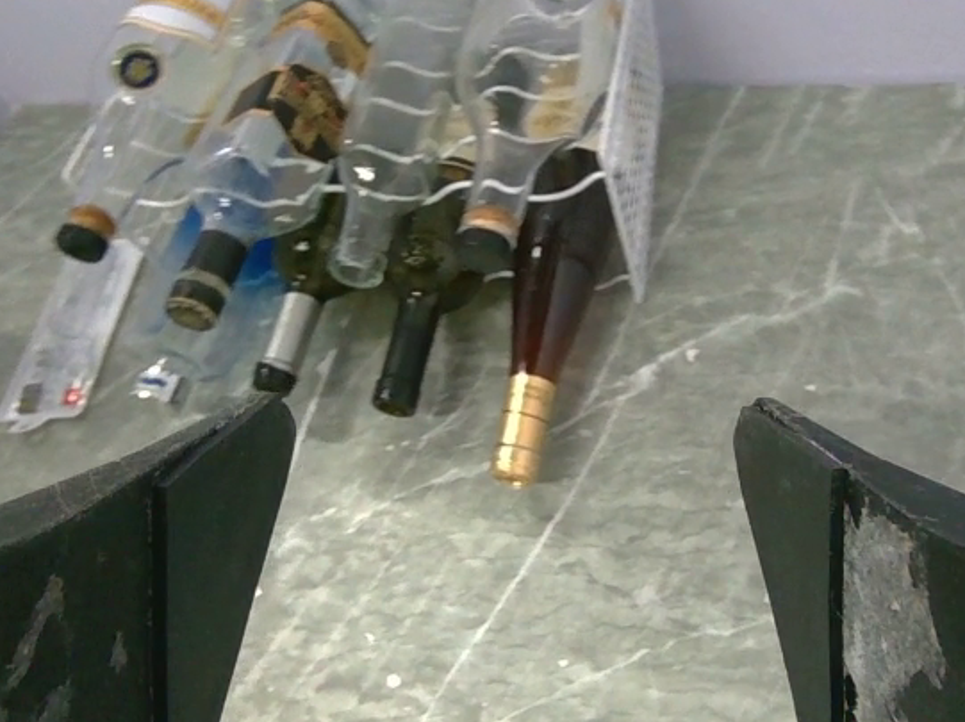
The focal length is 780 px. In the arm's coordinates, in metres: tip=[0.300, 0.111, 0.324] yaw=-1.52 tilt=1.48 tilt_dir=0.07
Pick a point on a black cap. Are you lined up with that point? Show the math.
Black cap: pixel (79, 241)
Where the gripper would land if lowered straight down: (658, 691)
Offset right in the picture ~ -0.311 m
Offset up in the picture ~ 0.228 m
Picture right, in the arm's axes = (cos(yaw), sin(yaw)) = (cos(-1.52), sin(-1.52)) = (0.051, -0.999)
Picture up, in the arm's axes = (-sin(yaw), cos(yaw)) = (0.999, 0.051)
Move = offset right * picture right + offset up * picture up = -0.311 * (0.051, -0.999) + 0.228 * (0.999, 0.051) = (0.212, 0.322) m
Target = tip + move = (0.300, 0.111) + (0.212, 0.322) = (0.512, 0.433) m
Distance to move = sqrt(0.212**2 + 0.322**2) = 0.386 m
Lined up (within 0.02 m)? 0.386 >= 0.02, so no
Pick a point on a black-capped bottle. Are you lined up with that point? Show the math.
Black-capped bottle: pixel (430, 282)
Where the gripper would land if lowered straight down: (658, 691)
Offset right in the picture ~ -0.126 m
Offset up in the picture ~ 0.244 m
Picture right, in the arm's axes = (cos(yaw), sin(yaw)) = (cos(-1.52), sin(-1.52)) = (0.051, -0.999)
Picture up, in the arm's axes = (-sin(yaw), cos(yaw)) = (0.999, 0.051)
Move = offset right * picture right + offset up * picture up = -0.126 * (0.051, -0.999) + 0.244 * (0.999, 0.051) = (0.237, 0.138) m
Target = tip + move = (0.300, 0.111) + (0.237, 0.138) = (0.537, 0.249) m
Distance to move = sqrt(0.237**2 + 0.138**2) = 0.274 m
Lined up (within 0.02 m)? 0.274 >= 0.02, so no
